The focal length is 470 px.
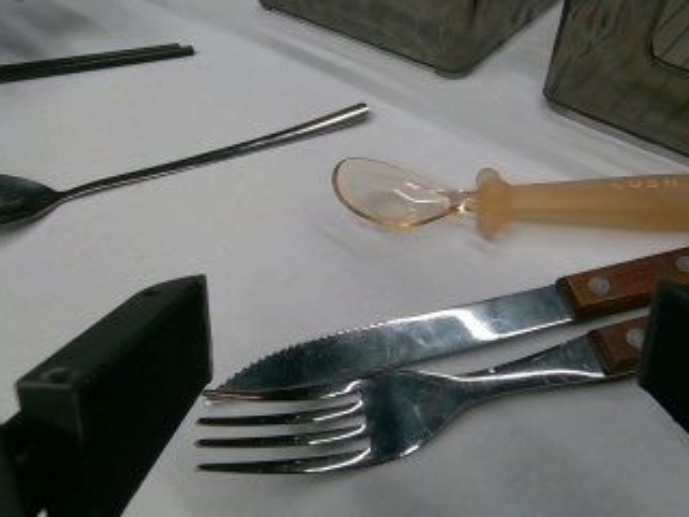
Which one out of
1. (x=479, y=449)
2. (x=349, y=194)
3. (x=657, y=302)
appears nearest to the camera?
(x=657, y=302)

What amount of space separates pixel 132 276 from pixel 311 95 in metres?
0.11

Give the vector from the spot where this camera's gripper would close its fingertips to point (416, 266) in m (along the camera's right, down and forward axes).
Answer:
(0.007, -0.004, 0.042)

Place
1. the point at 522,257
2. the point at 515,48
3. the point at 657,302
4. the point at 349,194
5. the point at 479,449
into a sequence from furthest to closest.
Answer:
the point at 515,48 > the point at 349,194 > the point at 522,257 > the point at 479,449 > the point at 657,302

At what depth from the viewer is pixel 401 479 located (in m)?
0.12

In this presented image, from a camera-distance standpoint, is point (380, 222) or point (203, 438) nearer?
point (203, 438)

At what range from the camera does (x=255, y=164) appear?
0.20 metres

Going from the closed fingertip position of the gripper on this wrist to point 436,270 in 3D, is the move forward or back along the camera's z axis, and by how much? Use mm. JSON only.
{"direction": "forward", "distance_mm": 40}

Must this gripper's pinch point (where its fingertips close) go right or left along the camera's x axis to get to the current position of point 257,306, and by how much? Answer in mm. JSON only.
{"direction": "left", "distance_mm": 44}

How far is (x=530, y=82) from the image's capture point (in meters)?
0.21

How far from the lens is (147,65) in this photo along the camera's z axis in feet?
0.85

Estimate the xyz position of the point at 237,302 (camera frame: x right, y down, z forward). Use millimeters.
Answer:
(-34, 14, 155)

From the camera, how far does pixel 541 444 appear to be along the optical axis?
0.11 m

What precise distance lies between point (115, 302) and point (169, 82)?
13.4cm

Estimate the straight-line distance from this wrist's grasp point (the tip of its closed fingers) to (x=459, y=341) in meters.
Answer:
0.03

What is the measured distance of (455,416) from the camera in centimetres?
12.2

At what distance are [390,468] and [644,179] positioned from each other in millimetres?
119

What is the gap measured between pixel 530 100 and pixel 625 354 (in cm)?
12.4

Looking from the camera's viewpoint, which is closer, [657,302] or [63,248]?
[657,302]

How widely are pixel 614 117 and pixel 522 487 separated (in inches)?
5.58

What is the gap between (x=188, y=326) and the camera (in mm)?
79

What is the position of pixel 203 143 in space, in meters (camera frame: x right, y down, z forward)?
(-0.062, -0.051, 0.210)

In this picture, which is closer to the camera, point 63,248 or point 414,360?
point 414,360

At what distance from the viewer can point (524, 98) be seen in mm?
200

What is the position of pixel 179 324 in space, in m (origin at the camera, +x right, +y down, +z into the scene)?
(-0.026, 0.011, 0.077)

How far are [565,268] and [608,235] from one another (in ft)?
0.07

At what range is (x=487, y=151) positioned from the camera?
18.2 centimetres
